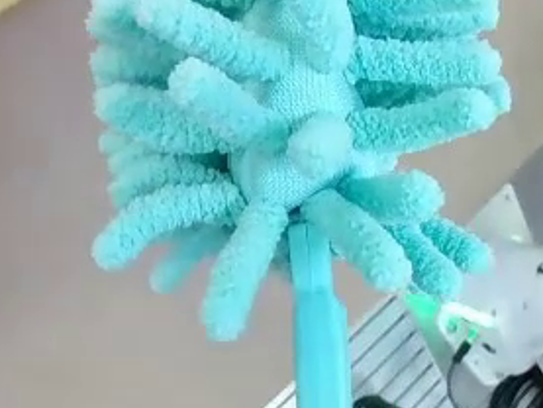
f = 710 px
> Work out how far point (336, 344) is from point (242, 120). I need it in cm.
4.1
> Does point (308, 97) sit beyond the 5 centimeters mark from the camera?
yes
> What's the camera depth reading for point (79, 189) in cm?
51.1
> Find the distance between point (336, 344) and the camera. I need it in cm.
11.8
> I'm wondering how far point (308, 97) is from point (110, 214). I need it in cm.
43.1
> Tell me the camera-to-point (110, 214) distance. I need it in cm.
52.5
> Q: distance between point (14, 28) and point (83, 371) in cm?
26.0
